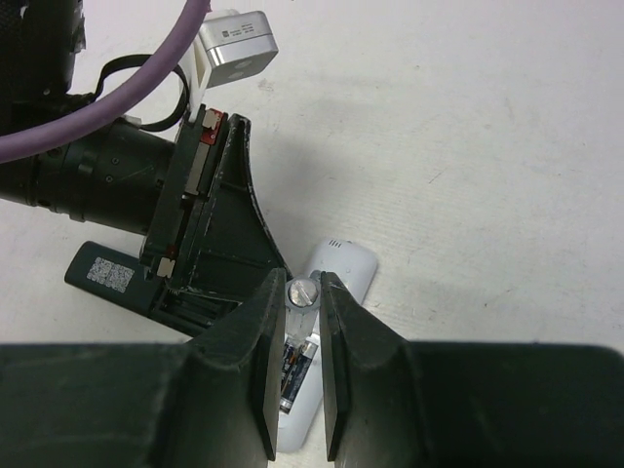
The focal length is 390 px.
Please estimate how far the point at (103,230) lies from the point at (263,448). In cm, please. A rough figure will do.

32 centimetres

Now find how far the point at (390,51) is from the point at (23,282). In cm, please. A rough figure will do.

39 centimetres

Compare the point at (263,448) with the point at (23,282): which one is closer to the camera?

the point at (263,448)

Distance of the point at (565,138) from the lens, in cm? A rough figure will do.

28 centimetres

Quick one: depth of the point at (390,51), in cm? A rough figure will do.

35 centimetres

